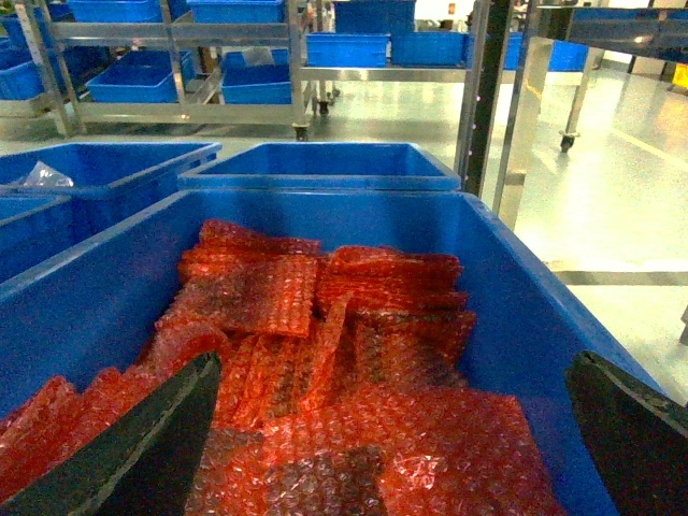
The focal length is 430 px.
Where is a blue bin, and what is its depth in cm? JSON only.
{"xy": [271, 166], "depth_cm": 95.9}
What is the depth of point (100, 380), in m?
0.275
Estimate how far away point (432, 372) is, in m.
0.383
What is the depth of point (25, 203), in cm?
51.0
